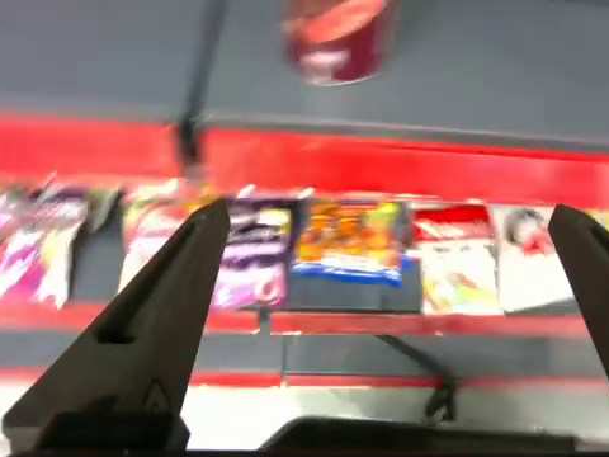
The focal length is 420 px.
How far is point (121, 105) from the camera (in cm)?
22.5
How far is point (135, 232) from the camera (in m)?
0.556
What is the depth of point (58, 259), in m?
0.537
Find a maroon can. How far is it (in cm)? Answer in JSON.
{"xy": [338, 31], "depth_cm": 21.5}
